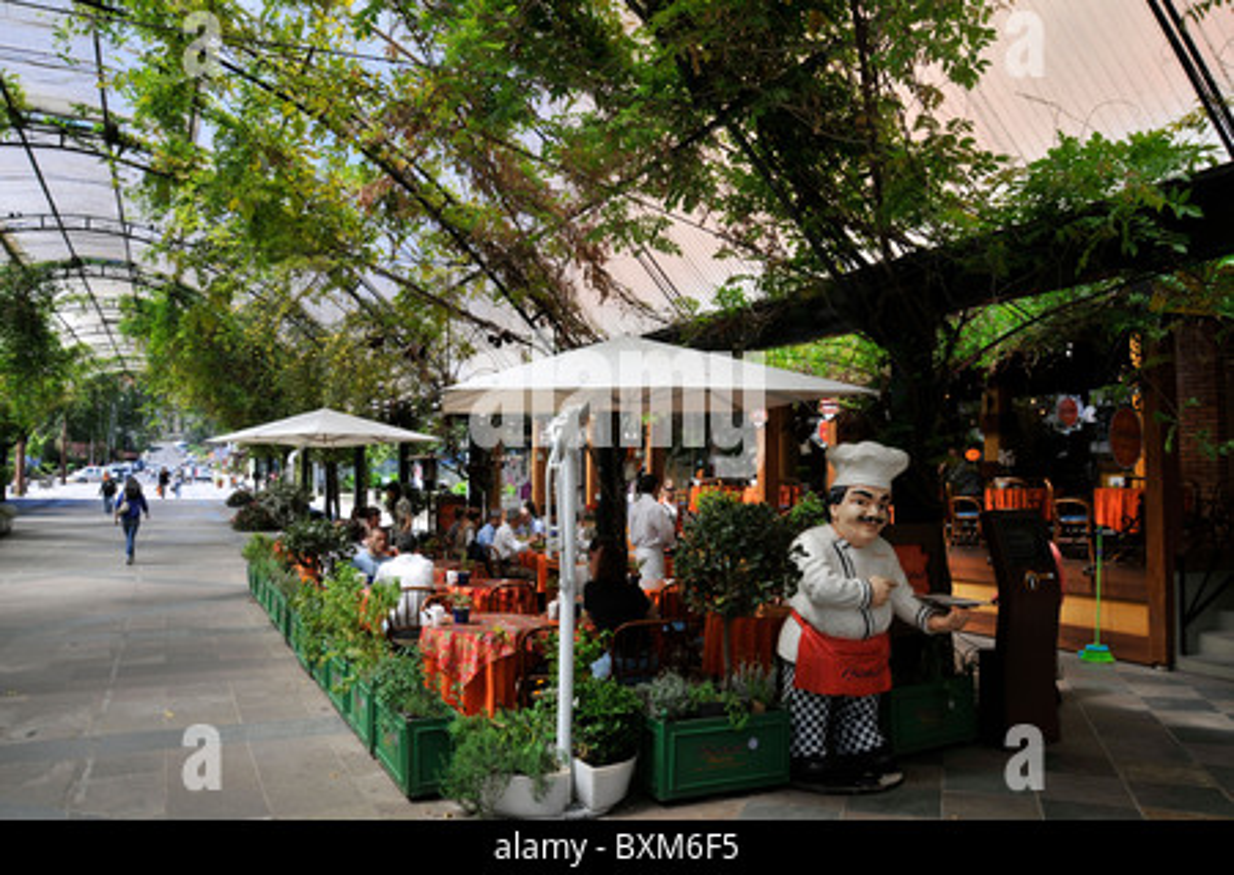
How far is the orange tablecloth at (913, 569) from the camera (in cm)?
546.9
